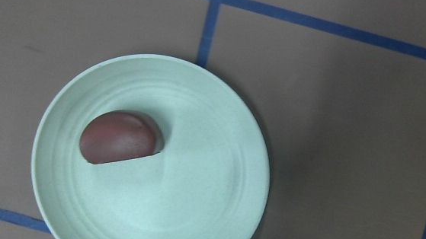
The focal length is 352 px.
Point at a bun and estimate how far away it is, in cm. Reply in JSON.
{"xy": [120, 136], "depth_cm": 27.8}
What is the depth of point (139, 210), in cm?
32.2
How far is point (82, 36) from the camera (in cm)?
31.2
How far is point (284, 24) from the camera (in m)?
0.313
